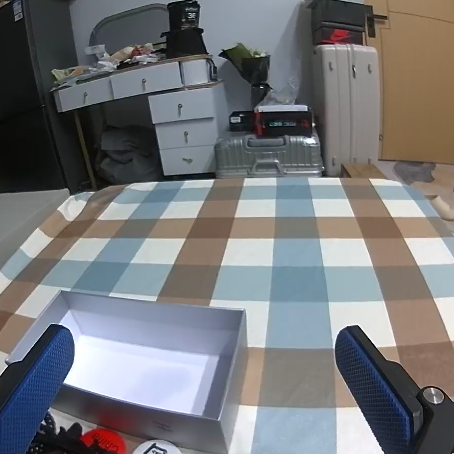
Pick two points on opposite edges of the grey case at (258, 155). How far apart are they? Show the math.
Real size ≈ 45.6 cm
Edges: (215, 156), (321, 154)
Apparent size = √((321 − 215)² + (156 − 154)²) = 106 px
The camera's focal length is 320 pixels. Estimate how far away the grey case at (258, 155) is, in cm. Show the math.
Distance from the camera = focal length × real size / apparent size = 320 × 45.6 / 106 = 137.7 cm
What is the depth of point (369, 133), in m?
1.31
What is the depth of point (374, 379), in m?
0.07
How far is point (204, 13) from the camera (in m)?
1.56
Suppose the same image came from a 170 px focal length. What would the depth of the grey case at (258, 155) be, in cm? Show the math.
Distance from the camera = focal length × real size / apparent size = 170 × 45.6 / 106 = 73.1 cm
